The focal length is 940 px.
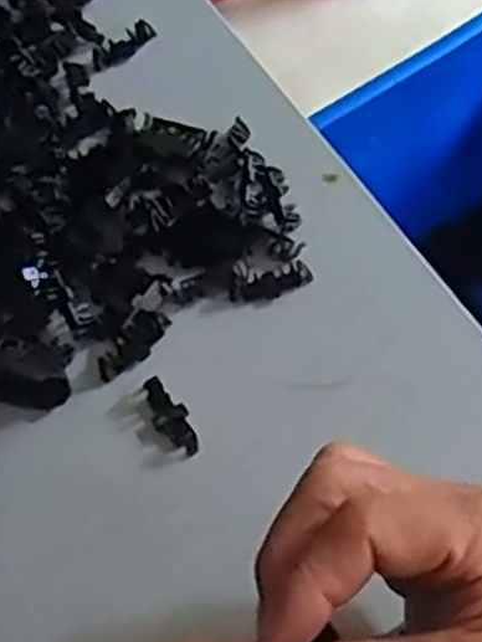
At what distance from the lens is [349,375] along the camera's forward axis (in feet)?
1.26

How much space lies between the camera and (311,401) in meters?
0.38

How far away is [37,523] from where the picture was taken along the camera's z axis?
0.38m

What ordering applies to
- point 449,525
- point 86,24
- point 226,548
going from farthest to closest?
point 86,24, point 226,548, point 449,525

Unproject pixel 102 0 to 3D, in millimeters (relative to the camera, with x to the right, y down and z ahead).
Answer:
(-71, -165, 488)

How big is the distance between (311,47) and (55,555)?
1.04 metres

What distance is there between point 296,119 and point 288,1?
0.90 metres

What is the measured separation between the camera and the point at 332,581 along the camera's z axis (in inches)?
10.07

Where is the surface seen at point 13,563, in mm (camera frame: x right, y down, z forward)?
(-86, 92, 376)

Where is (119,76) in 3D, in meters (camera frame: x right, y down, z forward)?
(-0.059, -0.120, 0.466)

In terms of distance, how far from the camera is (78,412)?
1.283 feet

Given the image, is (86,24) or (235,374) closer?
(235,374)

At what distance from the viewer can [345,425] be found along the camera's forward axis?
374 mm

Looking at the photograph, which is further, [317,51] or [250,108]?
[317,51]

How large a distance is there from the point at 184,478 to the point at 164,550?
27 millimetres

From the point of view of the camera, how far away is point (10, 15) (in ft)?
1.47

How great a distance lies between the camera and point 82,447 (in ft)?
1.27

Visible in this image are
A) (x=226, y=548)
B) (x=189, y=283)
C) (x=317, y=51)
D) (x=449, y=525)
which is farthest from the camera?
(x=317, y=51)

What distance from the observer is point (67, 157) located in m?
0.44

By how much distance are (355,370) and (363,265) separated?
4.8 centimetres

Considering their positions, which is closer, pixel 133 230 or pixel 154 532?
pixel 154 532

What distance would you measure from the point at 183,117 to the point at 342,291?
12.0 centimetres
